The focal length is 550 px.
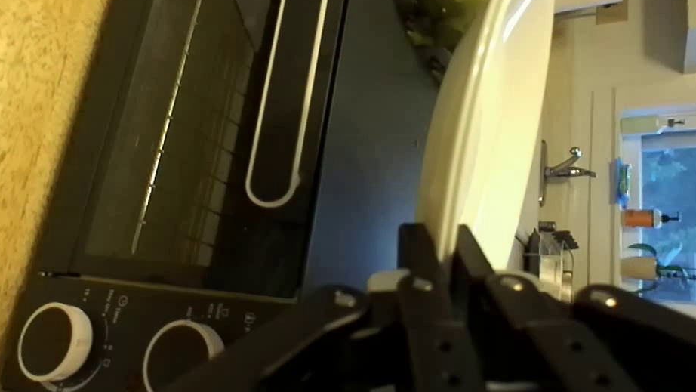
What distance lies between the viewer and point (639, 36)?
7.254ft

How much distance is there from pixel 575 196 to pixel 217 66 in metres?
1.89

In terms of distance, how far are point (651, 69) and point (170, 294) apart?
2.28m

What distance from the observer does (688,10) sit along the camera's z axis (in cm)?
218.9

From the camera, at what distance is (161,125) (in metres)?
0.36

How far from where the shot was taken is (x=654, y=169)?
2087 millimetres

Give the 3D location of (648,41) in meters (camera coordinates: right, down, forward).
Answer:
(1.174, -0.604, 2.192)

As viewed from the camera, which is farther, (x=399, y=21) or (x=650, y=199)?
(x=650, y=199)

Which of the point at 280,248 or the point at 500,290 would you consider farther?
the point at 280,248

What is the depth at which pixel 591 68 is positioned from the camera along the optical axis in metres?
2.19

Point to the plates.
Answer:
[491,105]

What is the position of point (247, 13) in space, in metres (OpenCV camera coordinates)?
(-0.075, -0.134, 0.406)

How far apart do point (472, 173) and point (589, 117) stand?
2.15 metres

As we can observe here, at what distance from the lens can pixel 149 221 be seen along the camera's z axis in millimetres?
342

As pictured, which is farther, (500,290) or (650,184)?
(650,184)

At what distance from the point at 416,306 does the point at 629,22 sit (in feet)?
8.26

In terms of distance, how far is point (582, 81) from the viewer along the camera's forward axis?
7.131 feet

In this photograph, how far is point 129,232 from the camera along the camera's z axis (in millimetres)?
338
